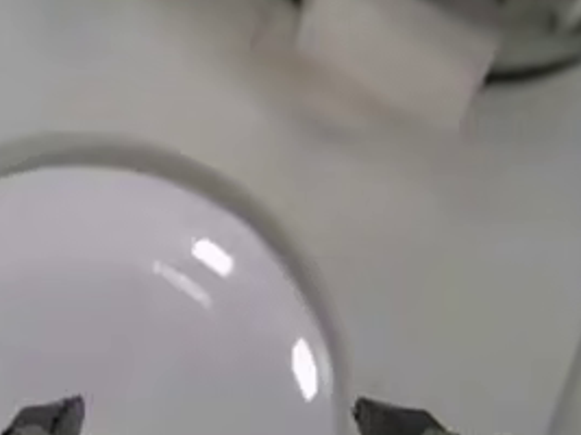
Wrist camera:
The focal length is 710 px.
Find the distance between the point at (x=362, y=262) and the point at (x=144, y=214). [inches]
6.2 inches
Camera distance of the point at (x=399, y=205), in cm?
51.3 centimeters
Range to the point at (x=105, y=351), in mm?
420 millimeters
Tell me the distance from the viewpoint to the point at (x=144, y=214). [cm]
42.7 centimeters
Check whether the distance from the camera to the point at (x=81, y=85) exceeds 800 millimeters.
no
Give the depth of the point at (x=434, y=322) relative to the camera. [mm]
517 millimeters
